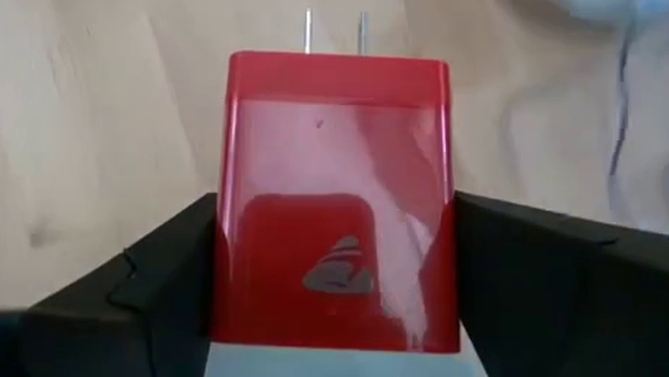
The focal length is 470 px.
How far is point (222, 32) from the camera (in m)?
0.263
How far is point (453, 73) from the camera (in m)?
0.267
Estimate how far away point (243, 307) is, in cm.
8.3
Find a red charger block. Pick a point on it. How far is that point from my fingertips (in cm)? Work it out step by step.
Where the fingertips would meet: pixel (333, 214), depth ~ 10.9 cm
Red charger block: pixel (336, 237), depth ~ 8.6 cm
Ahead = object depth - fingertip depth = 8.6 - 10.9 = -2.3 cm
Right of the fingertips ~ -0.2 cm
Down from the fingertips ~ 0.0 cm
Straight-line distance = sqrt(ahead**2 + right**2 + down**2) = sqrt((-2.3)**2 + (-0.2)**2 + 0.0**2) = 2.3 cm
